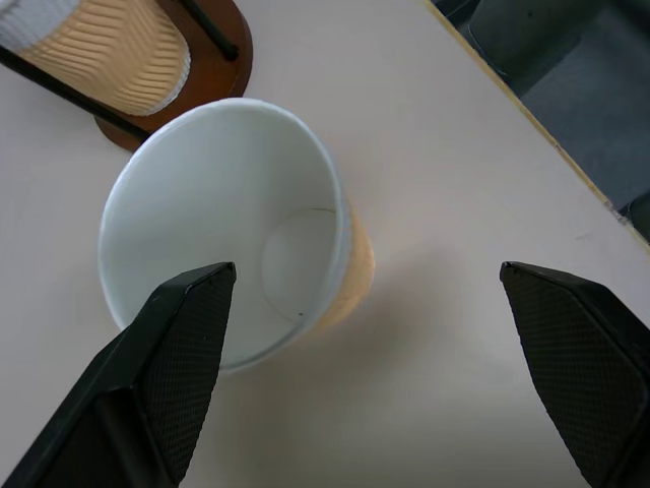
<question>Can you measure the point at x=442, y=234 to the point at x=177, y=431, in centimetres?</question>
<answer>12.5 cm</answer>
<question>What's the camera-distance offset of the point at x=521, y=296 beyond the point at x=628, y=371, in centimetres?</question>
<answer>3.4 cm</answer>
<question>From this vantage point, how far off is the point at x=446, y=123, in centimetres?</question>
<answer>17.4 cm</answer>
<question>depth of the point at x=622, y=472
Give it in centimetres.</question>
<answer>6.2 cm</answer>
